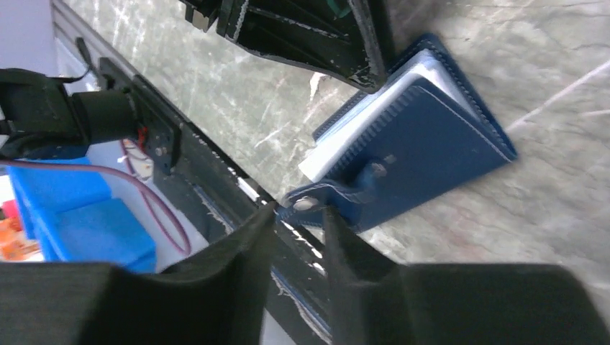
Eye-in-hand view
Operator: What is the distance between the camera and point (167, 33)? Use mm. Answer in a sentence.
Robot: Point (167, 33) is at a depth of 326 mm.
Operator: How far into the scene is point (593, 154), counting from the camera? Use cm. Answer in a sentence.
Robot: Point (593, 154) sits 13.7 cm from the camera.
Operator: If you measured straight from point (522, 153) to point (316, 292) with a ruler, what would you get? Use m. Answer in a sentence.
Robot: Point (522, 153) and point (316, 292) sit about 0.199 m from each other.
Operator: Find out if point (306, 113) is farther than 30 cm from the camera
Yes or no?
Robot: no
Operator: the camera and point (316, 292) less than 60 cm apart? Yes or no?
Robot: yes
